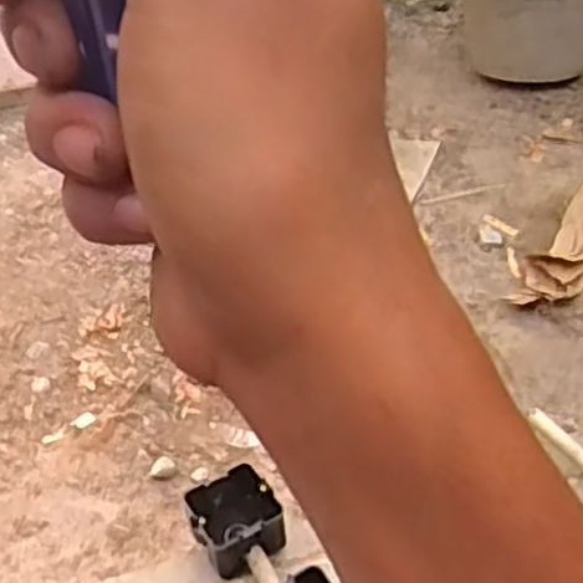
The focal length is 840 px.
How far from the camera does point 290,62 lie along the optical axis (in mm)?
134

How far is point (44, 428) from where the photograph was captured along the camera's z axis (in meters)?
0.929

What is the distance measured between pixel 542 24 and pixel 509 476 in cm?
132.3

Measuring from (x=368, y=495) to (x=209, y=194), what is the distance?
61mm

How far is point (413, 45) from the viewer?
1.617 meters

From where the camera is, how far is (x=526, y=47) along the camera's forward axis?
137.2 centimetres

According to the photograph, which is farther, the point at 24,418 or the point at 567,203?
the point at 567,203

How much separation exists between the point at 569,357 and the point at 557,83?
2.192 feet

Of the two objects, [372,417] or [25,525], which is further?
[25,525]

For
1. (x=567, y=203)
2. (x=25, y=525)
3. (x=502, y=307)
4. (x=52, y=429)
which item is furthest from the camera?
(x=567, y=203)

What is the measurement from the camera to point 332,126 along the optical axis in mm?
138

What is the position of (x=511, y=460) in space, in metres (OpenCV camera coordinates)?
(0.037, 0.029, 0.147)

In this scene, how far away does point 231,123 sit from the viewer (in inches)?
5.21

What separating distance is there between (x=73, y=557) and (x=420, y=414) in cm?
73.3

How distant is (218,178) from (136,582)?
0.662 meters

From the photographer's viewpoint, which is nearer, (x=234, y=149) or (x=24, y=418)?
(x=234, y=149)

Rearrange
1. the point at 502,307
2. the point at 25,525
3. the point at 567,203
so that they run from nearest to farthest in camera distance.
the point at 25,525 < the point at 502,307 < the point at 567,203

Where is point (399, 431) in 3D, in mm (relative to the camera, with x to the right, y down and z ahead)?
(18, 23, 144)

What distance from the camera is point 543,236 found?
112.3cm

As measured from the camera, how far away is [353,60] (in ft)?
0.462

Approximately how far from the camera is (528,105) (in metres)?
1.413

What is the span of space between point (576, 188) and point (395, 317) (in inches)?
44.43

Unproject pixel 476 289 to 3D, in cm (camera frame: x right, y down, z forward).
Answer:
(23.1, -0.4, 106.6)
